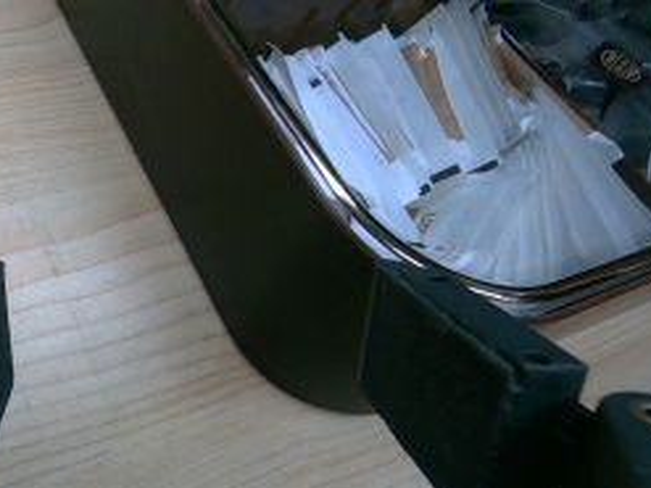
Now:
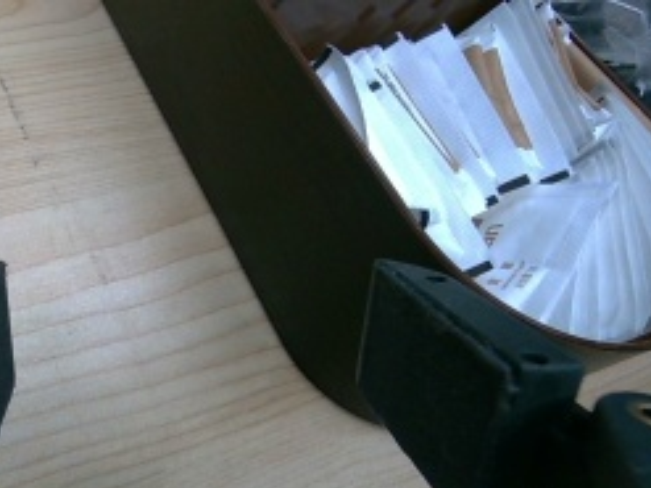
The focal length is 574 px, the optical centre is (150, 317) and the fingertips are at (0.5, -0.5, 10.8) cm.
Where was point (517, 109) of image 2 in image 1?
[451, 104]
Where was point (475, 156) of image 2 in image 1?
[410, 148]
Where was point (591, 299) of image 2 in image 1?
[511, 276]
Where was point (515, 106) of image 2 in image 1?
[449, 101]
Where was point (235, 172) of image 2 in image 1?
[181, 167]
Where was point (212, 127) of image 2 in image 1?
[160, 126]
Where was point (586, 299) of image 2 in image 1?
[506, 276]
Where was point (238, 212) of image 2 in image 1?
[189, 208]
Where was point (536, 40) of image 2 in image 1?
[470, 40]
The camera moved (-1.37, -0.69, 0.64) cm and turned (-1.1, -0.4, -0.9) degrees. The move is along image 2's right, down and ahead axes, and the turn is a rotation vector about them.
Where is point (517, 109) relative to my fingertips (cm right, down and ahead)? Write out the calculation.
In image 1: (451, 104)
Lens distortion: small
Without the rotation = (451, 104) rotated by (1.1, 0.4, 0.9) degrees = (462, 95)
Disparity in x = 462 − 517 = -55 px
Pixels from centre = 462 − 150 = 312 px
Depth = (focal length × move right − pixels from centre × move ahead) / disparity = (574 × (-1.37) − 312 × 0.64) / (-55) = (-786.38 − 199.68) / (-55) = -986.06 / (-55) = 17.9 cm
Right of the camera ≈ 11.6 cm
Down from the camera ≈ -6.5 cm
From the fingertips = (right, down, depth) − fingertips = (11.6, -6.5, 17.9) − (0.5, -0.5, 10.8) = (11.1, -6.0, 7.1) cm
Between the fingers? no
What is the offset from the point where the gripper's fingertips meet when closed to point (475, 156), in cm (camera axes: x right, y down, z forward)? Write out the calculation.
In image 1: (410, 148)
Lens distortion: small
Without the rotation = (410, 148) rotated by (1.1, 0.4, 0.9) degrees = (419, 140)
Disparity in x = 419 − 475 = -56 px
Pixels from centre = 419 − 150 = 269 px
Depth = (focal length × move right − pixels from centre × move ahead) / disparity = (574 × (-1.37) − 269 × 0.64) / (-56) = (-786.38 − 172.16) / (-56) = -958.54 / (-56) = 17.1 cm
Right of the camera = (x − centre x) × depth / focal length = (475 − 150) × 17.1 / 574 = 9.7 cm
Down from the camera = (y − centre y) × depth / focal length = (156 − 317) × 17.1 / 574 = -4.8 cm
From the fingertips = (right, down, depth) − fingertips = (9.7, -4.8, 17.1) − (0.5, -0.5, 10.8) = (9.2, -4.3, 6.3) cm
Between the fingers? no
